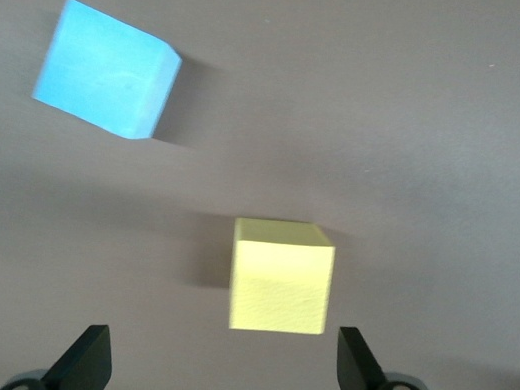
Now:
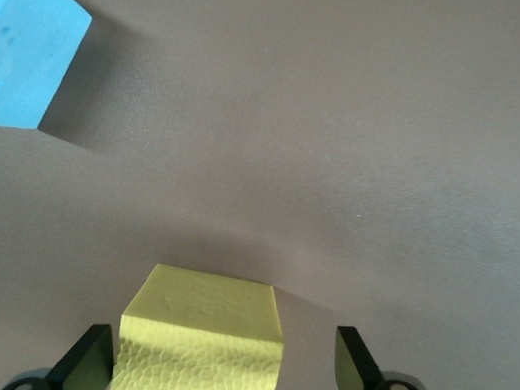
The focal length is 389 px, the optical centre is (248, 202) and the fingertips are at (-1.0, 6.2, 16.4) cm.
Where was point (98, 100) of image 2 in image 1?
[190, 115]
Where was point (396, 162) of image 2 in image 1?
[387, 133]
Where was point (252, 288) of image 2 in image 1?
[303, 225]
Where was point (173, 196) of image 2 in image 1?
[243, 171]
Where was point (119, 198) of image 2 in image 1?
[208, 176]
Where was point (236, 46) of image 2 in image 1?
[275, 68]
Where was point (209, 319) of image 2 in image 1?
[285, 239]
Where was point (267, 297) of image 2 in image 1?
[313, 229]
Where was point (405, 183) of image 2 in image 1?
[394, 146]
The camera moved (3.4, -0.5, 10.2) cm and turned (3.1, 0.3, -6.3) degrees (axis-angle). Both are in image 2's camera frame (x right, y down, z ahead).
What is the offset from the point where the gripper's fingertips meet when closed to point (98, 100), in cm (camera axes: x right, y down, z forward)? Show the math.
Same point in image 1: (190, 115)
Lens distortion: small
Without the rotation = (190, 115) rotated by (-3.1, -0.3, 6.3) degrees = (197, 131)
Shift in x = 197 - 98 = 99 px
Pixels from centre = 197 - 248 = -51 px
Depth = (focal length · move right - pixels from centre · move ahead) / shift = (389 · 3.4 - (-51) · 10.2) / 99 = (1322.6 - (-520.2)) / 99 = 1842.8 / 99 = 18.6 cm
Right of the camera = (x - centre x) · depth / focal length = (98 - 248) · 18.6 / 389 = -7.2 cm
Down from the camera = (y - centre y) · depth / focal length = (100 - 202) · 18.6 / 389 = -4.9 cm
From the fingertips = (right, down, depth) - fingertips = (-7.2, -4.9, 18.6) - (-1.0, 6.2, 16.4) = (-6.2, -11.1, 2.2) cm
Between the fingers? no
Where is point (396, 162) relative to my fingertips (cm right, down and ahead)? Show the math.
Same point in image 1: (387, 133)
Lens distortion: small
Without the rotation = (387, 133) rotated by (-3.1, -0.3, 6.3) degrees = (389, 170)
Shift in y = 170 - 162 = 8 px, too small to triangulate
Estimated depth ≈ 19.3 cm
Right of the camera = (x - centre x) · depth / focal length = (396 - 248) · 19.3 / 389 = 7.3 cm
Down from the camera = (y - centre y) · depth / focal length = (162 - 202) · 19.3 / 389 = -2.0 cm
From the fingertips = (right, down, depth) - fingertips = (7.3, -2.0, 19.3) - (-1.0, 6.2, 16.4) = (8.3, -8.2, 2.9) cm
Between the fingers? no
